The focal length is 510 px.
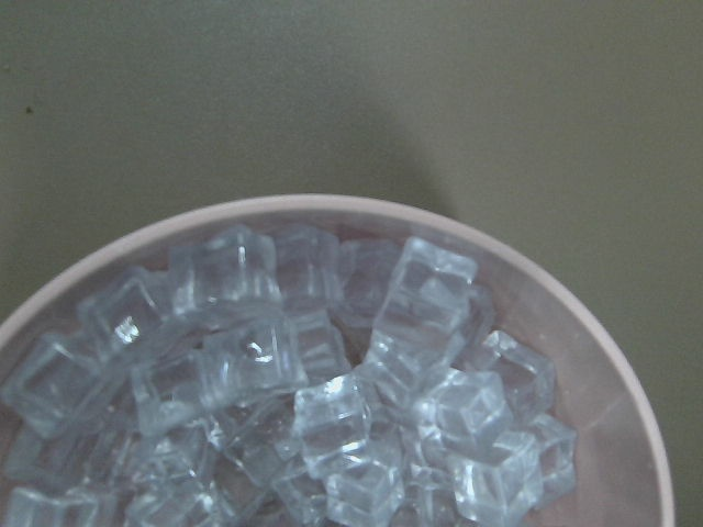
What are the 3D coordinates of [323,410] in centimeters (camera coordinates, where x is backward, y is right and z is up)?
(-16.6, -1.0, -4.9)

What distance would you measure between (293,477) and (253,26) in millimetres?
174

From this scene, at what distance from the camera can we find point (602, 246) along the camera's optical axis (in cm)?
23.3

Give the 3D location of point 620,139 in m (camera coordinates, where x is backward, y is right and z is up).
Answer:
(-0.228, 0.120, 0.055)

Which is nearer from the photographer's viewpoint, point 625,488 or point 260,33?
point 625,488

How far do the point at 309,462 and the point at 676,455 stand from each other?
7.74 inches

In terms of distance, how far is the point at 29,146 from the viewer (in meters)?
0.203

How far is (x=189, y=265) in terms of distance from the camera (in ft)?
0.455

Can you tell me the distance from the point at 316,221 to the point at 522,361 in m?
0.082

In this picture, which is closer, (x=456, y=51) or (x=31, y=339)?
(x=31, y=339)

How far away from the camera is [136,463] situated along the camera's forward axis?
0.164 metres

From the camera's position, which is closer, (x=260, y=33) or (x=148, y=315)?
(x=148, y=315)

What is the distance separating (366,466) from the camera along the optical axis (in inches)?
6.58

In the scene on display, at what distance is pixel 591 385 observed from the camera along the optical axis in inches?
5.87

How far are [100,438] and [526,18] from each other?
0.228m

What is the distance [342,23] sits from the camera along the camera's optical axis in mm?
210

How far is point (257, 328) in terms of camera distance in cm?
15.4

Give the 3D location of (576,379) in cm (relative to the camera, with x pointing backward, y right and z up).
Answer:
(-15.5, 6.8, -3.6)

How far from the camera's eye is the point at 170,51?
0.204 m

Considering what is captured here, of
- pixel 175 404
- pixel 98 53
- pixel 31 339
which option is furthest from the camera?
pixel 98 53

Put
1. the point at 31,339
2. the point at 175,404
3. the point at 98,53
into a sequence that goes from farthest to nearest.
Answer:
the point at 98,53 → the point at 175,404 → the point at 31,339

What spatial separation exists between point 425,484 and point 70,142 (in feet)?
0.621

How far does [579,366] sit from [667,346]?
0.126m
